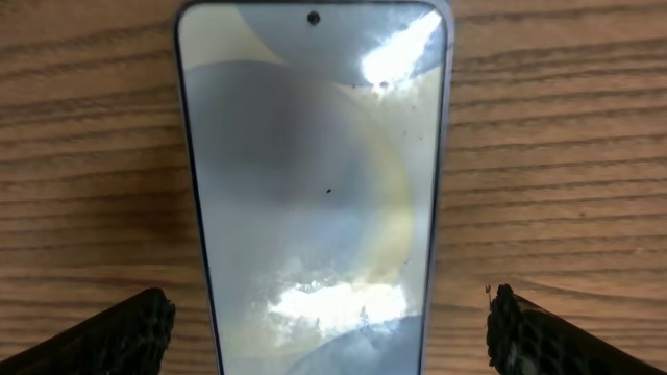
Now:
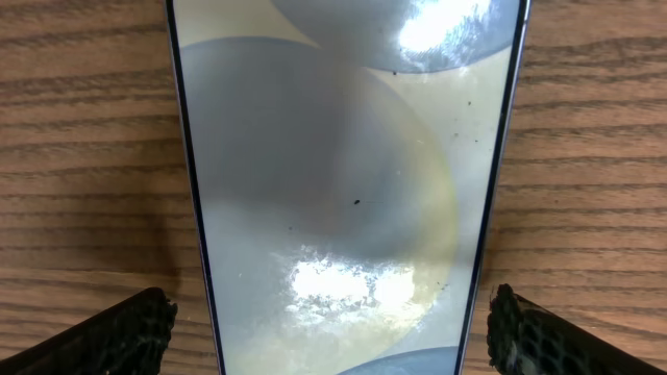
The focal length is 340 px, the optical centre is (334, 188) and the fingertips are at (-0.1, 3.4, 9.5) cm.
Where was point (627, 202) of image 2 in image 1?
[544, 180]
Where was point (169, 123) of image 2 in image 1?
[163, 132]
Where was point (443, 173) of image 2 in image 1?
[397, 164]
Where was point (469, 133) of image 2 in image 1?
[415, 132]
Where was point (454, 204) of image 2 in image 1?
[408, 190]
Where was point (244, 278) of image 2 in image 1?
[239, 264]
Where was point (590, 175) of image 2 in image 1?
[511, 159]
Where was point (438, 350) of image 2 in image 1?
[404, 319]
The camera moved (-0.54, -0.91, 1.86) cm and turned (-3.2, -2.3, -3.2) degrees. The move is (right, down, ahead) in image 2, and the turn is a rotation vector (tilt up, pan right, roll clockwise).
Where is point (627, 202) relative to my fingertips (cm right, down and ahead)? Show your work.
Same point in image 1: (544, 180)
Lens distortion: small
Without the rotation = (544, 180) rotated by (3.2, 2.3, 3.2) degrees = (564, 173)
Shift in x = 564 - 627 = -63 px
Pixels from centre = 564 - 334 = 230 px
Depth = (focal length × move right - pixels from centre × move ahead) / shift = (340 × (-0.54) - 230 × 1.86) / (-63) = (-183.6 - 427.8) / (-63) = -611.4 / (-63) = 9.7 cm
Right of the camera = (x - centre x) × depth / focal length = (627 - 334) × 9.7 / 340 = 8.4 cm
Down from the camera = (y - centre y) × depth / focal length = (202 - 188) × 9.7 / 340 = 0.4 cm
Offset = (right, down, depth) - fingertips = (8.4, 0.4, 9.7) - (-0.1, 3.4, 9.5) = (8.5, -3.0, 0.2) cm
Between the fingers? no
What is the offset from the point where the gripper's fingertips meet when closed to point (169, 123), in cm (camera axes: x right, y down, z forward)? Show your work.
Same point in image 1: (163, 132)
Lens distortion: small
Without the rotation = (163, 132) rotated by (3.2, 2.3, 3.2) degrees = (182, 104)
Shift in y = 104 - 123 = -19 px
Pixels from centre = 104 - 188 = -84 px
Depth = (focal length × move down - pixels from centre × move ahead) / shift = (340 × (-0.91) - (-84) × 1.86) / (-19) = (-309.4 - (-156.24)) / (-19) = -153.16 / (-19) = 8.1 cm
Right of the camera = (x - centre x) × depth / focal length = (169 - 334) × 8.1 / 340 = -3.9 cm
Down from the camera = (y - centre y) × depth / focal length = (123 - 188) × 8.1 / 340 = -1.5 cm
Offset = (right, down, depth) - fingertips = (-3.9, -1.5, 8.1) - (-0.1, 3.4, 9.5) = (-3.8, -4.9, -1.4) cm
Between the fingers? no
